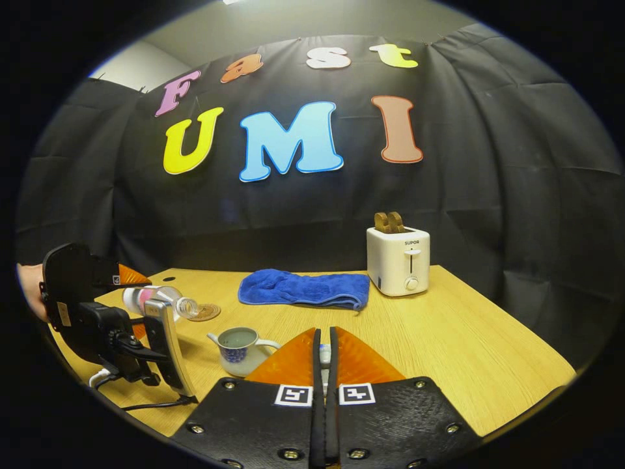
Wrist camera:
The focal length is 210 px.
dist the surface at 247,359 to the surface at 456,151 in centimeters? Just the number.
82.7
Say how much deeper the surface at 318,200 sits than the surface at 247,359. Give it in centimeters. Just the number.
43.3
Depth order question: does the surface at 456,151 come after the surface at 473,295 going away from the camera? (Y/N)
Y.
How far is the surface at 473,295 from the surface at 318,200 in centimeters? Just the number.
52.2
